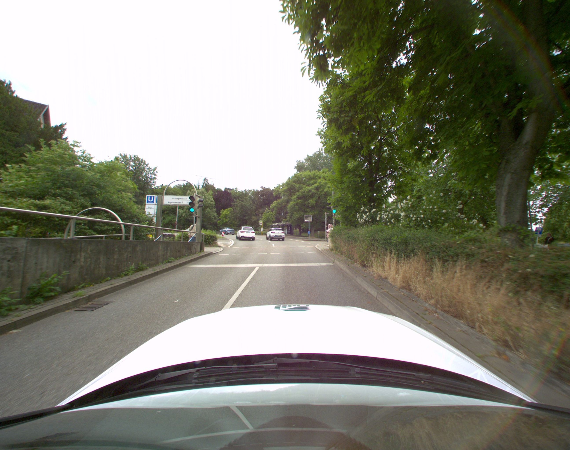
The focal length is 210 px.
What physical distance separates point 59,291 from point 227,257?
21.4 feet

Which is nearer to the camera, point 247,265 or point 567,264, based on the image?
point 567,264

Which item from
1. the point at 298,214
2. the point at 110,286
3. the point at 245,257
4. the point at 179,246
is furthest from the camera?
the point at 298,214

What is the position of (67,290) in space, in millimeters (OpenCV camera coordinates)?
(-4600, 1371, 4433)

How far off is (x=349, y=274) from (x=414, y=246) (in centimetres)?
239

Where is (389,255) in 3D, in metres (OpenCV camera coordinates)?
(2.44, 0.76, 5.17)

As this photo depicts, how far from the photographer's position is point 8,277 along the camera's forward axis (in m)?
3.52

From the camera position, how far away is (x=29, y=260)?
3824mm

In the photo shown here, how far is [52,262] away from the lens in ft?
13.7

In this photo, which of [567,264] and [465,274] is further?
[465,274]

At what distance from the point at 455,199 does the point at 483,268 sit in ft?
13.2

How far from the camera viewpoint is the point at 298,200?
33681 mm

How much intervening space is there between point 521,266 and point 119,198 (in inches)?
458

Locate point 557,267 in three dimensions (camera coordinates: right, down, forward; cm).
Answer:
(260, 42, 207)

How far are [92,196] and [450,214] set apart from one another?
12494 mm

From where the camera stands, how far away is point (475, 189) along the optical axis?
1177cm

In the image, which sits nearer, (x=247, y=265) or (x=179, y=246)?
(x=247, y=265)

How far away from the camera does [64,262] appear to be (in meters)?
4.40

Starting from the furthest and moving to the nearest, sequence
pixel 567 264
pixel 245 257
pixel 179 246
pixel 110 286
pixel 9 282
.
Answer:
1. pixel 245 257
2. pixel 179 246
3. pixel 110 286
4. pixel 9 282
5. pixel 567 264

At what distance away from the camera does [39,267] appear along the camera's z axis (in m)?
3.96

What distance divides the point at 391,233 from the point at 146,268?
24.5ft

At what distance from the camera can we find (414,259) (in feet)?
13.9

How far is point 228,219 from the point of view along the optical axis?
63.8 meters
